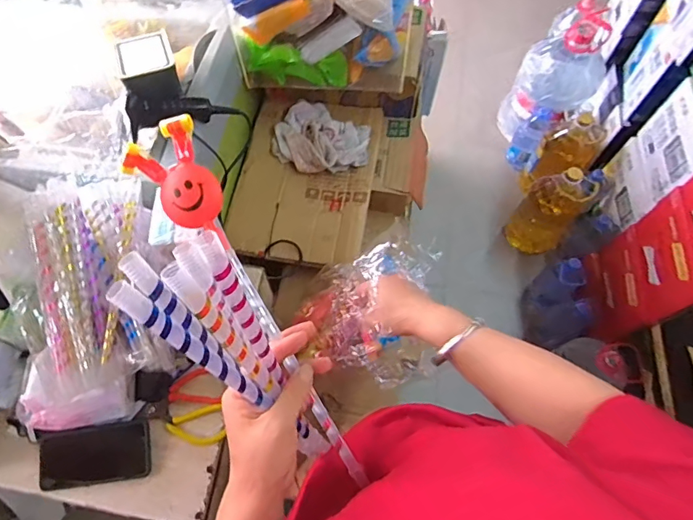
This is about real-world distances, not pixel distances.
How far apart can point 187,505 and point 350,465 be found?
0.322 metres

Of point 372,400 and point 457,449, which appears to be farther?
point 372,400

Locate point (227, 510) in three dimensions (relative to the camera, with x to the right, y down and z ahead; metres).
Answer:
(-0.096, 0.200, 0.370)

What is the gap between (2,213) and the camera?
1.780 ft

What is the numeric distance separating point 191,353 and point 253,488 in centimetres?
12.2

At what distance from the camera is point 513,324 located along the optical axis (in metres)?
1.556

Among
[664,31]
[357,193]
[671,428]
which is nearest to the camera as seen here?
[671,428]

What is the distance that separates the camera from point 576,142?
148.5cm

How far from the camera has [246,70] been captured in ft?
2.850

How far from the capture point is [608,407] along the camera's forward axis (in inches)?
16.96

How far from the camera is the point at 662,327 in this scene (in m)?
1.096

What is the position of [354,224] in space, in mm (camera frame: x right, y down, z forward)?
(11, -68, 873)

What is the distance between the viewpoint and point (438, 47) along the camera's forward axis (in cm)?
114.1

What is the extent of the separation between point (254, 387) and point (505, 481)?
0.187m

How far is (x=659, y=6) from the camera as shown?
1.403 meters

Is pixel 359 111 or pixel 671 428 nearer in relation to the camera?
pixel 671 428

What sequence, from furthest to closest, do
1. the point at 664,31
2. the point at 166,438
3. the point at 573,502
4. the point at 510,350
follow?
the point at 664,31, the point at 166,438, the point at 510,350, the point at 573,502

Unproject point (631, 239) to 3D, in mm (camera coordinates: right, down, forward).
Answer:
(730, -57, 1279)

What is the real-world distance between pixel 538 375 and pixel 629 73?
1.415m

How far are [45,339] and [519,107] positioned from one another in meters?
1.645

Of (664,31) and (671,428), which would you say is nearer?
(671,428)

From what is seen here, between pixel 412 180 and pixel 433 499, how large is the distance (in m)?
0.715

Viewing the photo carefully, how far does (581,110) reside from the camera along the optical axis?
1573 millimetres
